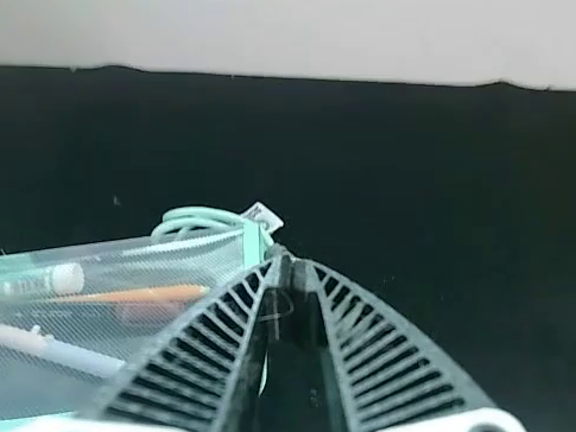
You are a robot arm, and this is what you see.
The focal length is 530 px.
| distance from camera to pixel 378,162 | 19 in |
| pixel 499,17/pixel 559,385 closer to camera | Pixel 559,385 |
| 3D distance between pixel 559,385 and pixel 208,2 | 19 in |
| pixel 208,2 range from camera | 22 in |
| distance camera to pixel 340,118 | 21 in |
